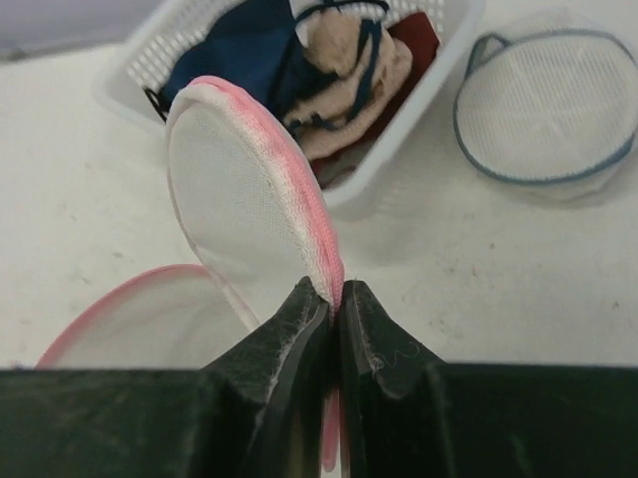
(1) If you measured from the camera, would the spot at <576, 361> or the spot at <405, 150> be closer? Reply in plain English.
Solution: The spot at <576, 361> is nearer.
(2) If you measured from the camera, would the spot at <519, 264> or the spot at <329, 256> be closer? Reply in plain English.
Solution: The spot at <329, 256> is nearer.
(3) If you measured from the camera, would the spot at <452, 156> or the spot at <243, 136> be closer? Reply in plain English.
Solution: The spot at <243, 136> is nearer.
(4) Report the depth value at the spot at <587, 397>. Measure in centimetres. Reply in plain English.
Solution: Somewhere near 3 centimetres.
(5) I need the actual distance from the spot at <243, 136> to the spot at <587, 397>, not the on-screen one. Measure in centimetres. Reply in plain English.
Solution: I'd say 12 centimetres.
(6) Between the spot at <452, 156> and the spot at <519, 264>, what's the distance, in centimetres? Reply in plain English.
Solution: They're about 13 centimetres apart.
